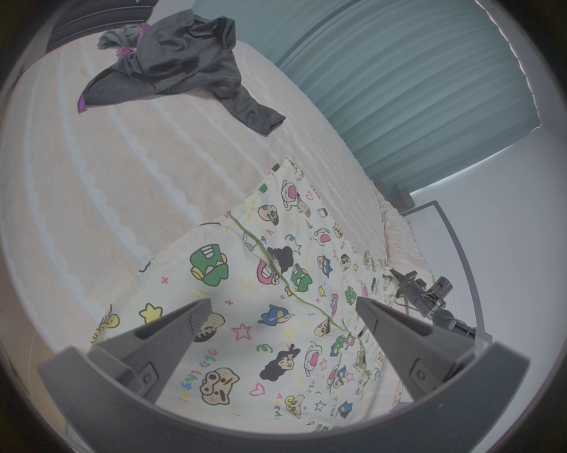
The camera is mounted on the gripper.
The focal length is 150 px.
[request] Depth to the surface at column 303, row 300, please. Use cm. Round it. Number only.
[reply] 23
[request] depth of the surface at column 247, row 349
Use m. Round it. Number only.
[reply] 0.15
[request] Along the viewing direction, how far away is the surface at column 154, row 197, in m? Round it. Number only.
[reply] 0.15
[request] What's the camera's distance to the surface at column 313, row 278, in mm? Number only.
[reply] 265
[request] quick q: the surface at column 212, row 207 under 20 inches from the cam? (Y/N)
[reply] Y.
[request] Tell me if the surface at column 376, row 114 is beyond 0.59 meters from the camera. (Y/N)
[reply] Y.
